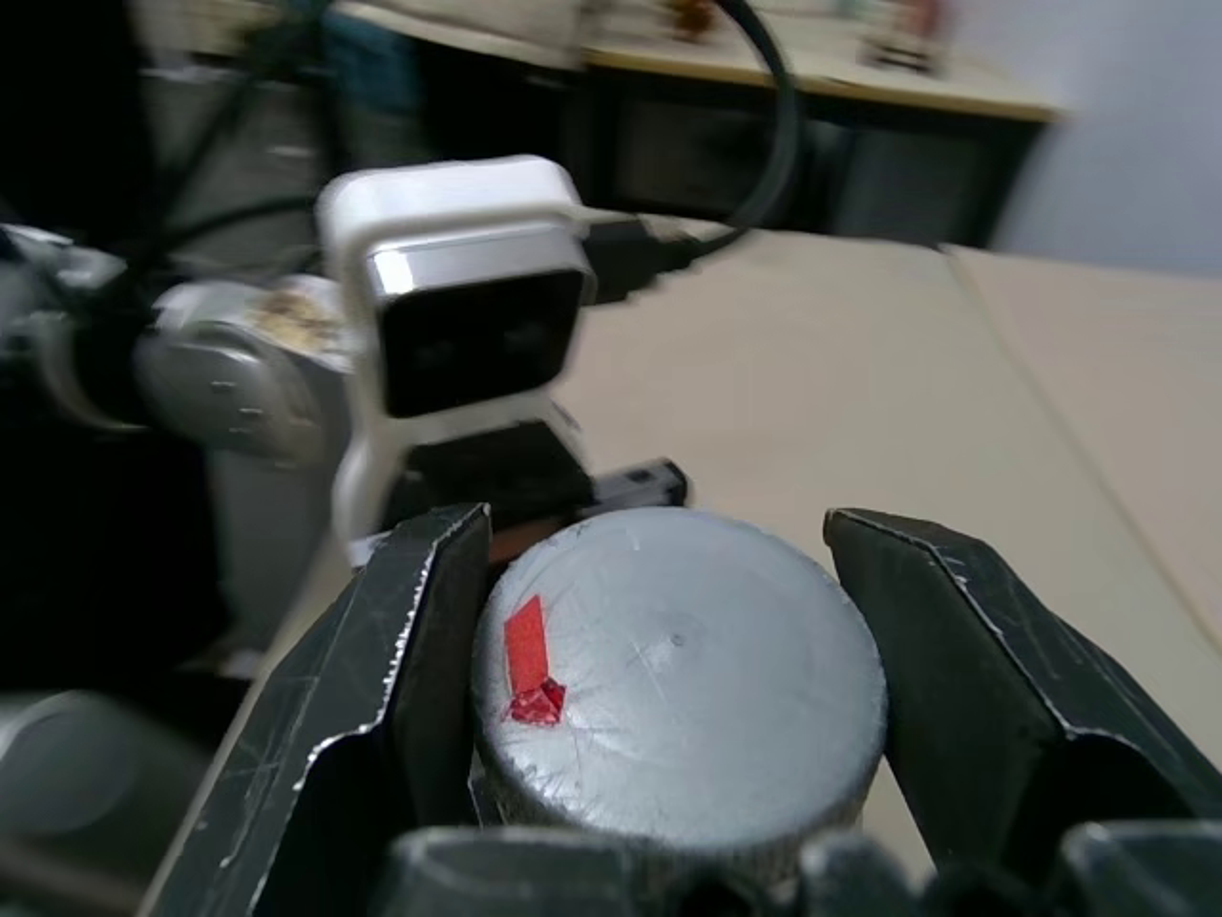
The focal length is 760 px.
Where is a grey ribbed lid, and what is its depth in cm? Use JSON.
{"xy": [678, 669], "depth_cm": 7.7}
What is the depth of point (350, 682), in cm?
6.1
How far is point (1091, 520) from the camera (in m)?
0.371
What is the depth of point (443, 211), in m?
0.127
